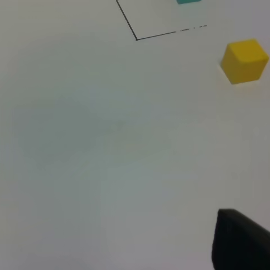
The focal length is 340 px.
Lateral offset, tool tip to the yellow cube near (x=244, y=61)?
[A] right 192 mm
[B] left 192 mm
[A]

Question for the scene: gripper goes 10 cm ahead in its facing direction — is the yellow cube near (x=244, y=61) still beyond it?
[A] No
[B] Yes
[B]

